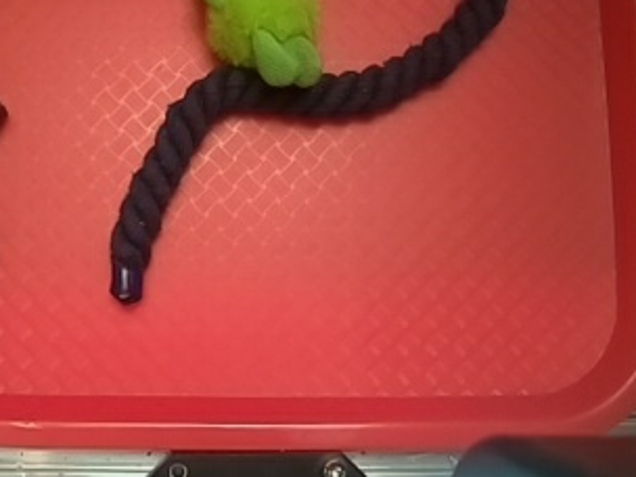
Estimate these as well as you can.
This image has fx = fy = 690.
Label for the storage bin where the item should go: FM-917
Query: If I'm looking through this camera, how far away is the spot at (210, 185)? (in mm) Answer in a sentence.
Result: The spot at (210, 185) has a depth from the camera of 287 mm.
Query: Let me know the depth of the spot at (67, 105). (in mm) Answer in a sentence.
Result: From the lens, the spot at (67, 105) is about 280 mm away.
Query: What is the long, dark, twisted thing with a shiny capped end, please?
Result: It is a thick piece of rope.
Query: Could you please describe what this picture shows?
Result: A dark twisted rope and a fuzzy bright green item lie on a red tray with a textured surface, seen from above.
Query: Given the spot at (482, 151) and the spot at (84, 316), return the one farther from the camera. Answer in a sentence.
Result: Of the spot at (482, 151) and the spot at (84, 316), the one with the larger depth is the spot at (482, 151).
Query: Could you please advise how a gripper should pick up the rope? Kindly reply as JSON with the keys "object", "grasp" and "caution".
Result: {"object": "dark twisted rope", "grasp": "close the jaws across the rope's thickness on a clear stretch away from the green item", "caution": "lift slowly, as the rope is flexible and may drag the green item touching it"}
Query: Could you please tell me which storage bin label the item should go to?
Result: Bin FM-917
